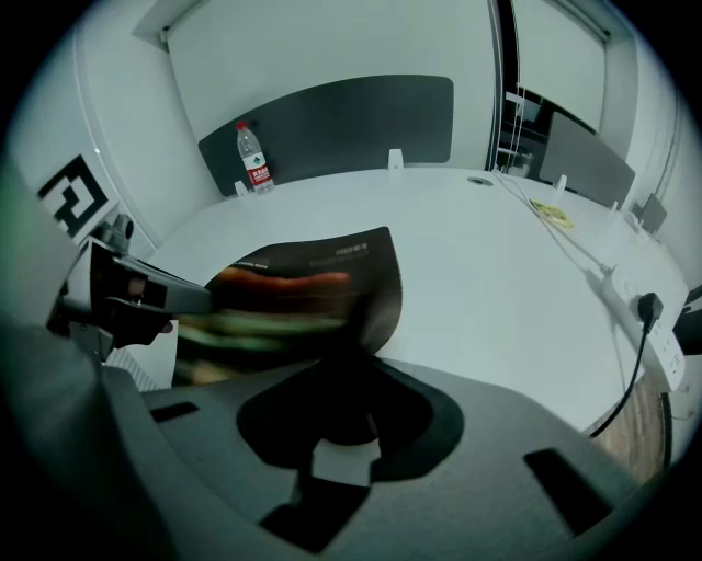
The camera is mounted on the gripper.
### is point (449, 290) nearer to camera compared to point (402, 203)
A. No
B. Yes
B

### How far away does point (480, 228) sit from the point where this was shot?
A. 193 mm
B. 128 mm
A

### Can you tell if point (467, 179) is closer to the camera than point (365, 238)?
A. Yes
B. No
B

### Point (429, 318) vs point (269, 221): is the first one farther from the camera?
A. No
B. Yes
A

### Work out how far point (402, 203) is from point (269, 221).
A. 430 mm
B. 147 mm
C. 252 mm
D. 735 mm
C

